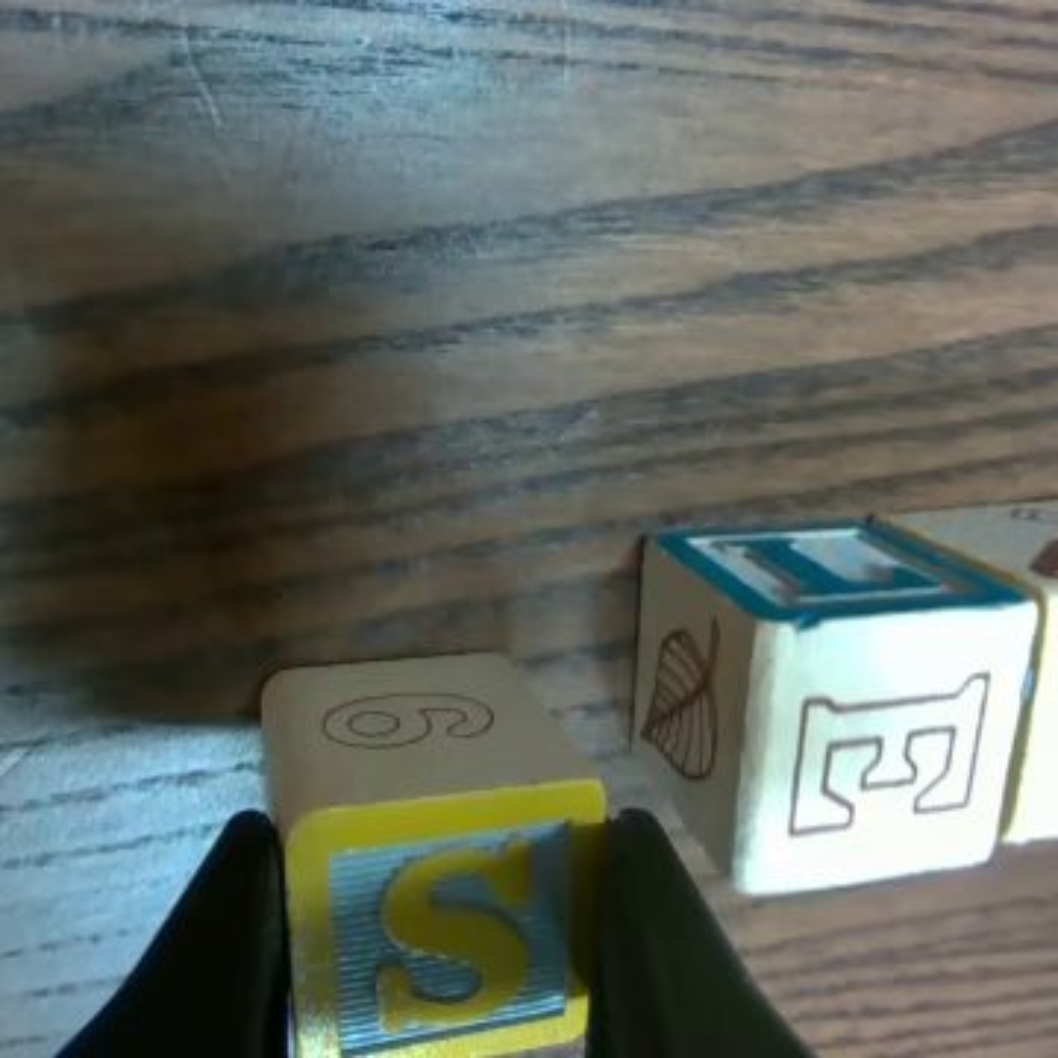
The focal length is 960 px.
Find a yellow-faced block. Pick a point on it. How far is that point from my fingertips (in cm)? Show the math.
Where the fingertips would meet: pixel (417, 868), depth ≈ 9.5 cm
Yellow-faced block: pixel (433, 789), depth ≈ 8.6 cm
Ahead = object depth - fingertip depth = 8.6 - 9.5 = -0.9 cm
Right of the fingertips ≈ 0.2 cm
Down from the fingertips ≈ -1.1 cm
Total distance = √(ahead² + right² + down²) = √((-0.9)² + 0.2² + (-1.1)²) = 1.4 cm
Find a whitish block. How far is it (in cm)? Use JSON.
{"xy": [830, 642], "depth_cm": 9.0}
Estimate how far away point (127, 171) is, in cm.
9.4
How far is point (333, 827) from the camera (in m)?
0.08
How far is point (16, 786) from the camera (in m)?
0.11
